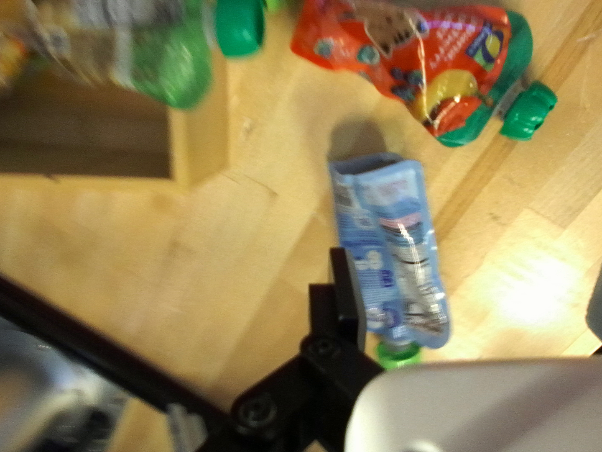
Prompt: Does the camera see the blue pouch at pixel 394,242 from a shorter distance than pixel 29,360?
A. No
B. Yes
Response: B.

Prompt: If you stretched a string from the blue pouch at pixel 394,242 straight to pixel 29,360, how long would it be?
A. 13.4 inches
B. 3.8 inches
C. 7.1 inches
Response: A.

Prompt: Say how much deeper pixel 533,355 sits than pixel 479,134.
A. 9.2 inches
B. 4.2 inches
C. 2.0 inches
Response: C.

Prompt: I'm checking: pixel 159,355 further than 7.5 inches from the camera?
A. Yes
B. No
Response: A.

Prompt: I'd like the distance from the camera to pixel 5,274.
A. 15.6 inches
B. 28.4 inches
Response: A.

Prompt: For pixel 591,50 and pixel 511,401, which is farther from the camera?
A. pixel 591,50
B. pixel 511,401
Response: A.

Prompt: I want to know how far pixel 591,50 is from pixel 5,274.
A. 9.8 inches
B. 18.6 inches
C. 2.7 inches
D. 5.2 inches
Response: B.

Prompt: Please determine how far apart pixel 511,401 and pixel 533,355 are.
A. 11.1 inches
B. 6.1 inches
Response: A.

